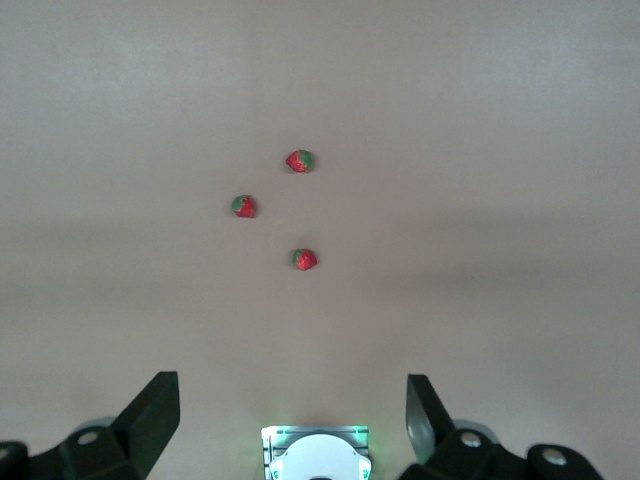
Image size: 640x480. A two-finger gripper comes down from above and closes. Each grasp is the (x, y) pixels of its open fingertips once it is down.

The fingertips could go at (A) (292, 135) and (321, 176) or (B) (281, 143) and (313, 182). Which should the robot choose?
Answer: B

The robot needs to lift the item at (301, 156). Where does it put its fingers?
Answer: [[283, 150], [315, 171]]

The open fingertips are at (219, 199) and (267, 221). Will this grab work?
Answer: Yes

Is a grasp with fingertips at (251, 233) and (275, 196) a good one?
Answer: No

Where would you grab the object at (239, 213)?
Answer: [[231, 193], [260, 219]]

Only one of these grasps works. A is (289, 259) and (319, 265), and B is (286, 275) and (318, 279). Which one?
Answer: A

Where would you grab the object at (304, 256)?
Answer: [[288, 257], [321, 261]]

